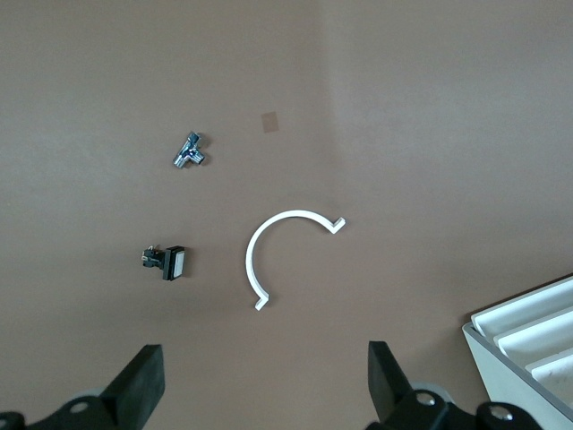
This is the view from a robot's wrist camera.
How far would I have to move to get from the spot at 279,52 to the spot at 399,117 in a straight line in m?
Approximately 0.210m
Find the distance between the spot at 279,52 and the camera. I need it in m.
Approximately 0.527m
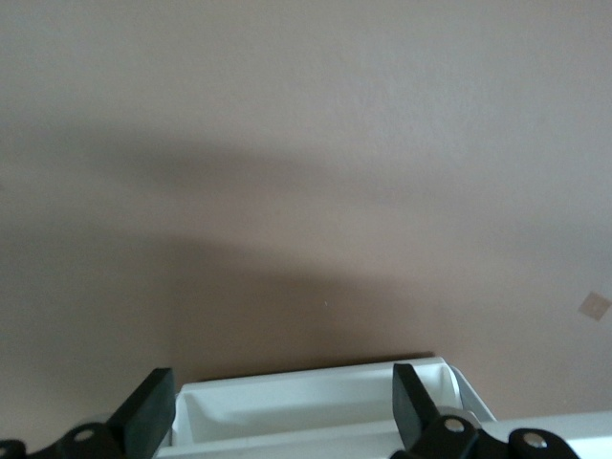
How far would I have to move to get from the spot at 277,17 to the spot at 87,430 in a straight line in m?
Approximately 0.277m
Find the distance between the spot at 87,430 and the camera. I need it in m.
Approximately 0.104m
